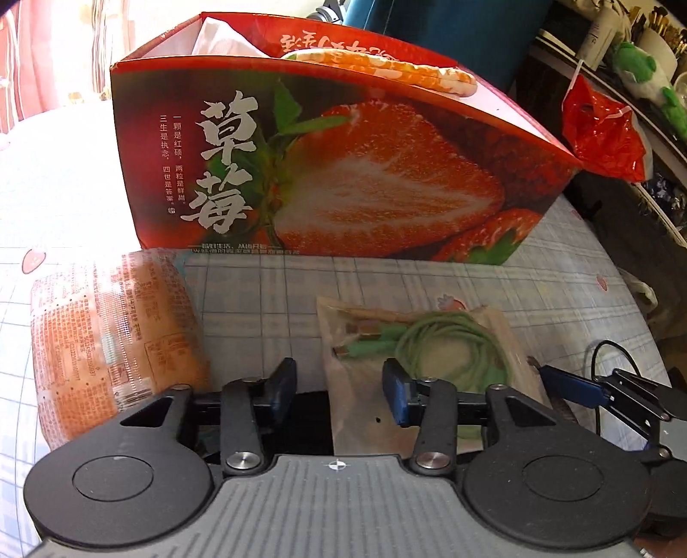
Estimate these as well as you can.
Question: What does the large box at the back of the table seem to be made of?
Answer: Printed cardboard

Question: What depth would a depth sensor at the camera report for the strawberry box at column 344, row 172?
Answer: about 0.166 m

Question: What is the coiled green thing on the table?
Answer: It looks like a green cable coiled up inside a translucent bag.

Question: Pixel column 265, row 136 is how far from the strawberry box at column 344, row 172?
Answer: about 0.048 m

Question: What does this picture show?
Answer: A robot gripper is in front of a table with a checked cover, where a strawberry box, a packaged item in an orange wrapper and a bag holding a coiled green cable are lying.

